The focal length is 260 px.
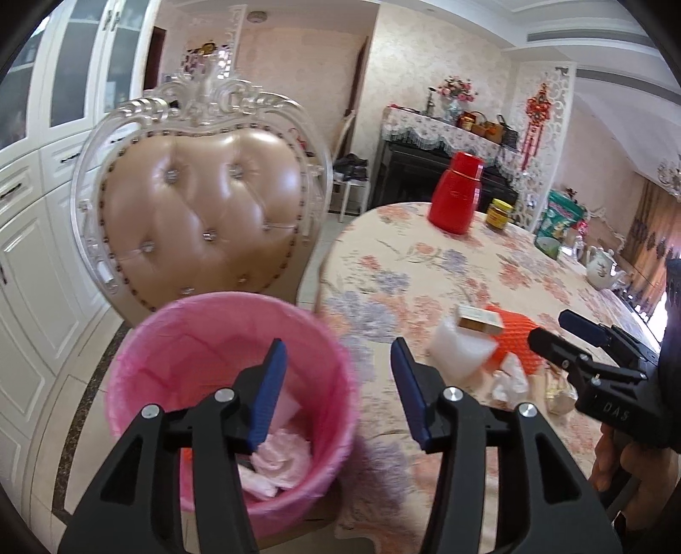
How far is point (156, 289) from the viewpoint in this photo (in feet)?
1.373

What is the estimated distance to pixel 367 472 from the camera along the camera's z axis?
195 mm

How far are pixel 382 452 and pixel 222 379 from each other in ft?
0.831

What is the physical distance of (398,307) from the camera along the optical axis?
0.389 m

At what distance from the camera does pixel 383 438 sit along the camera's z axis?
0.217 metres

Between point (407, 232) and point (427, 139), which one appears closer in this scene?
point (407, 232)

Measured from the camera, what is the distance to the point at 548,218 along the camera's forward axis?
759mm

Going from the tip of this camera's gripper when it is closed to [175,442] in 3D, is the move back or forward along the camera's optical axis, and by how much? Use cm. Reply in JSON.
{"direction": "back", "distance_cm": 6.7}

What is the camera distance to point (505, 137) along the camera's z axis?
2104 millimetres

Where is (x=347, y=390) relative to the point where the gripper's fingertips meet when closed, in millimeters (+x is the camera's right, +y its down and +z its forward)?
(8, 61, 86)

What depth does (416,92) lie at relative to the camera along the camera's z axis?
6.999 ft

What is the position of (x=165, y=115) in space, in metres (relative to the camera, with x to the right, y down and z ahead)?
(-0.314, -0.298, 0.326)

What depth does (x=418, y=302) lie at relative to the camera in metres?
0.407

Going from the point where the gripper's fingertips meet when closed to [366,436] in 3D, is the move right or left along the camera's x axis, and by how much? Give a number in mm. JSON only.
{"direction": "right", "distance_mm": 26}

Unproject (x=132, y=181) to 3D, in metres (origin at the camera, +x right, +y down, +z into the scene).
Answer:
(-0.345, -0.165, 0.314)

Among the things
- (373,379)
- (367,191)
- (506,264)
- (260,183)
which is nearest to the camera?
(373,379)

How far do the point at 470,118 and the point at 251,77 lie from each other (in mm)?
3082

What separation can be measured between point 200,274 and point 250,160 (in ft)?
0.780

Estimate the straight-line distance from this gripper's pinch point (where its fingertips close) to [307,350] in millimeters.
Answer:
162

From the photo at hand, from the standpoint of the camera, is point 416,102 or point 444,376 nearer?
point 444,376

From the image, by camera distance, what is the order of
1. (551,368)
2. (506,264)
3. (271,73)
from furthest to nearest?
1. (271,73)
2. (506,264)
3. (551,368)

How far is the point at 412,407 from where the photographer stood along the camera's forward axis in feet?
0.291

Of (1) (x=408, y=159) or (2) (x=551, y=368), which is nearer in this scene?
(2) (x=551, y=368)

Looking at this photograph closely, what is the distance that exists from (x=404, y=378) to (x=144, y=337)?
26.0 centimetres

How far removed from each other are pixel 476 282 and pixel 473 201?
294mm

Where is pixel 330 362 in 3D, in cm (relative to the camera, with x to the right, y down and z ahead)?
(-0.8, 7.8, 24.5)

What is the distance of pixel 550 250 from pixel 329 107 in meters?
3.587
